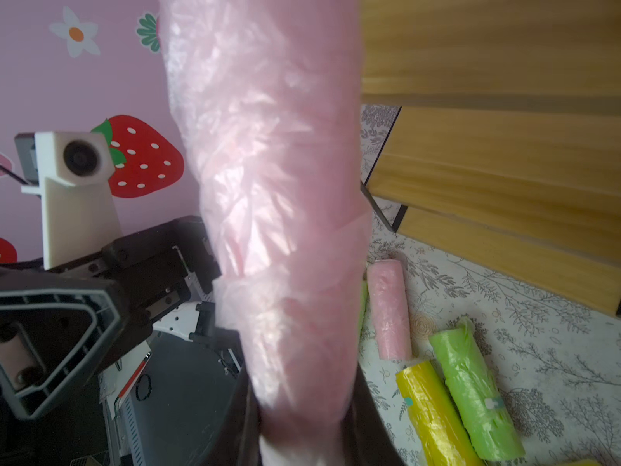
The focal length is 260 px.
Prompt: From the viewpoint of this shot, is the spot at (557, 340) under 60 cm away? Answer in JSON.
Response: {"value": true}

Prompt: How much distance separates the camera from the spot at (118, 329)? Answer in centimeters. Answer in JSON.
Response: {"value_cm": 11.9}

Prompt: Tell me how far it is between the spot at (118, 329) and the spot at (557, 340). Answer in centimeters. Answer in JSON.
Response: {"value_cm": 47.8}

